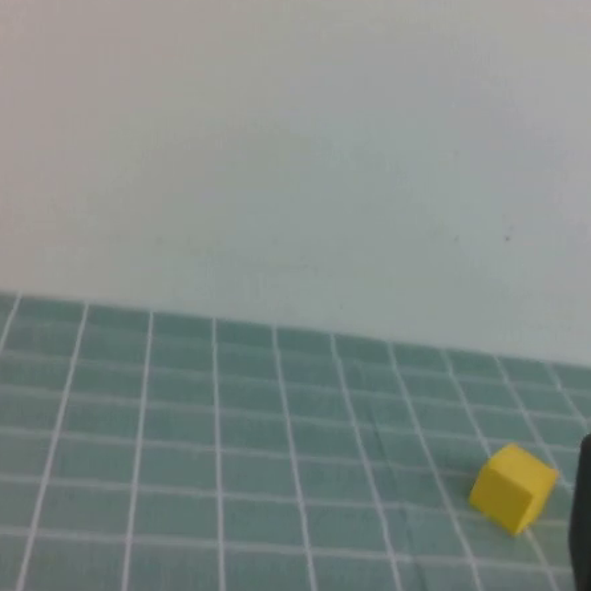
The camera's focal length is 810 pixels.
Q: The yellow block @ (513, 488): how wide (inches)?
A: It measures about 1.8 inches.
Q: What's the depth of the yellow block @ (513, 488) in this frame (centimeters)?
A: About 49.4 centimeters from the camera.
